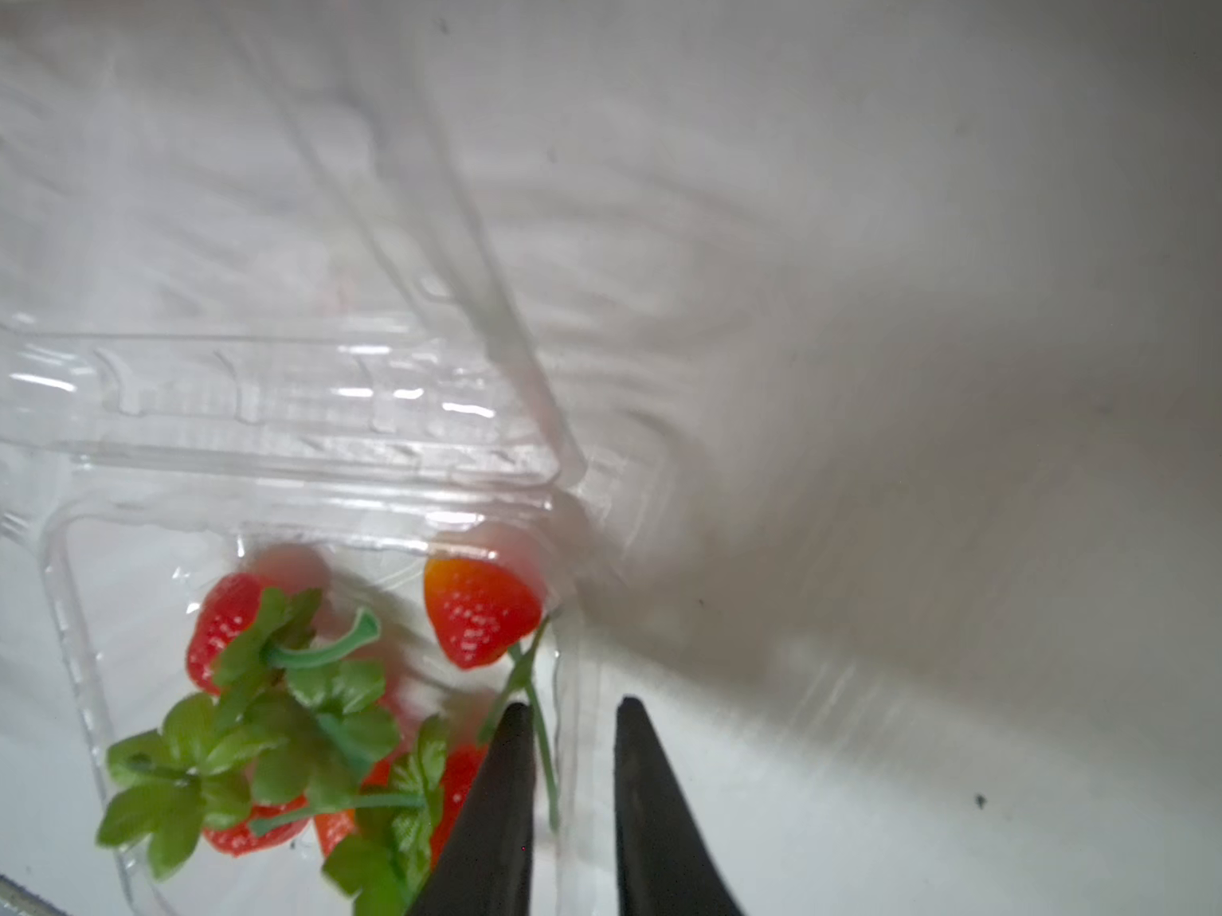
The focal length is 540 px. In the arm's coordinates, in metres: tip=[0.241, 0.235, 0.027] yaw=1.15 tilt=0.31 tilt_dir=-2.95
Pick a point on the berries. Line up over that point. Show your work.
Berries: at (478, 609)
Spot straight below the gripper: (574, 661)
Offset right in the picture ≈ -0.020 m
Offset up in the picture ≈ 0.012 m
Picture right, in the arm's axes = (cos(yaw), sin(yaw)) = (cos(1.15), sin(1.15)) = (0.408, 0.913)
Picture up, in the arm's axes = (-sin(yaw), cos(yaw)) = (-0.913, 0.408)
Move = offset right × picture right + offset up × picture up = -0.020 × (0.408, 0.913) + 0.012 × (-0.913, 0.408) = (-0.019, -0.013) m
Target = tip + move = (0.241, 0.235) + (-0.019, -0.013) = (0.222, 0.222) m
Length of the move = √((-0.019)² + (-0.013)²) = 0.023 m
Lined up already (within 0.02 m)? 0.023 ≥ 0.02, so no
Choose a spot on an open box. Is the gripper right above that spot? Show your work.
Open box: at (60, 607)
Spot straight below the gripper: (574, 661)
Offset right in the picture ≈ -0.135 m
Offset up in the picture ≈ -0.001 m
Picture right, in the arm's axes = (cos(yaw), sin(yaw)) = (cos(1.15), sin(1.15)) = (0.408, 0.913)
Picture up, in the arm's axes = (-sin(yaw), cos(yaw)) = (-0.913, 0.408)
Move = offset right × picture right + offset up × picture up = -0.135 × (0.408, 0.913) + (-0.001) × (-0.913, 0.408) = (-0.054, -0.124) m
Target = tip + move = (0.241, 0.235) + (-0.054, -0.124) = (0.187, 0.111) m
Length of the move = √((-0.054)² + (-0.124)²) = 0.135 m
Lined up (within 0.02 m)? 0.135 ≥ 0.02, so no
